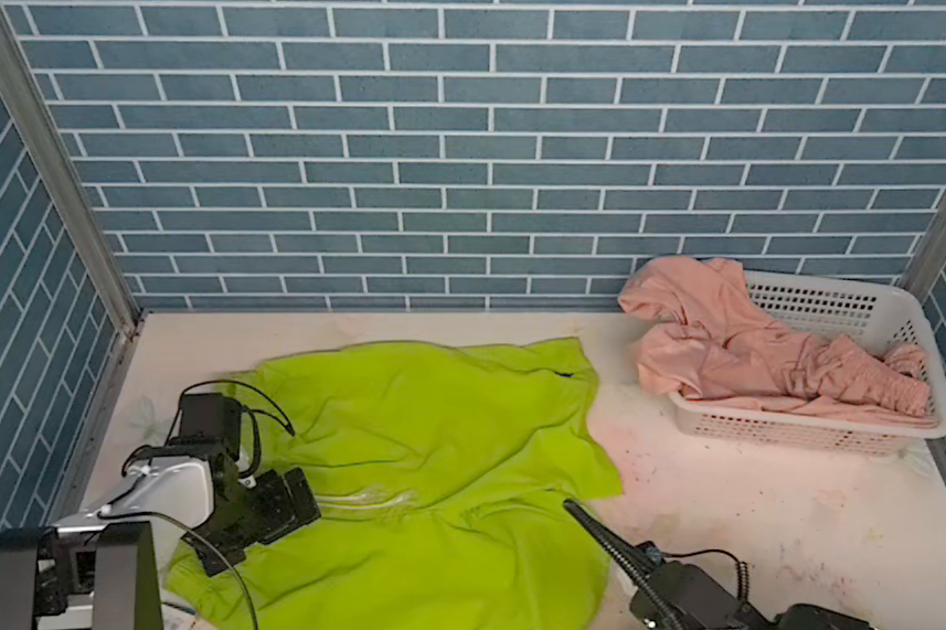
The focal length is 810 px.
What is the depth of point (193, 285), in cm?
125.4
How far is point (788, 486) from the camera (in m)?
1.049
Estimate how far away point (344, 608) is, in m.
0.921
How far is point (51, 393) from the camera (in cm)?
109.3
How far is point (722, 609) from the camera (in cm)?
62.3
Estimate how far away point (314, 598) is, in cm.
91.9
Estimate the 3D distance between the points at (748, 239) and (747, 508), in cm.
40.4
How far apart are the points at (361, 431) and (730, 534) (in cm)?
48.8
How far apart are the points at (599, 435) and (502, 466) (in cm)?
15.1
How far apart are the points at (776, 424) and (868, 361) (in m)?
0.182
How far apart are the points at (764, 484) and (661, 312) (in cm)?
26.4
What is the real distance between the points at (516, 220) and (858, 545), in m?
0.617
